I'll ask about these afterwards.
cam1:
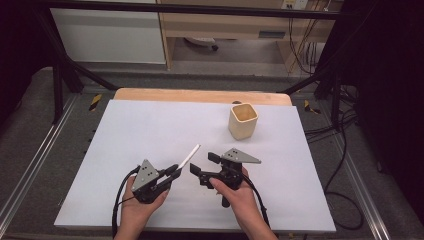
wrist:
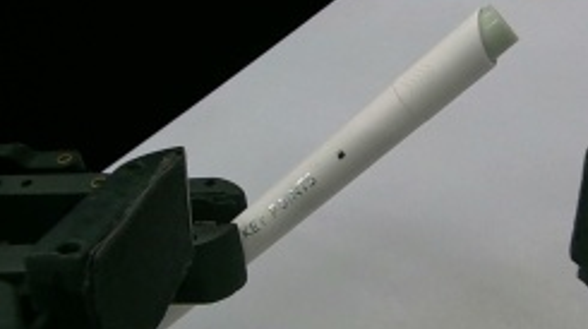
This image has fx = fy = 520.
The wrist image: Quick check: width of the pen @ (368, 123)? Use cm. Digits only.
1.0

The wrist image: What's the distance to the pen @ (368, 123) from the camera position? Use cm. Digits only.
12.4

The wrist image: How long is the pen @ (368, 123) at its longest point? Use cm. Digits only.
8.8

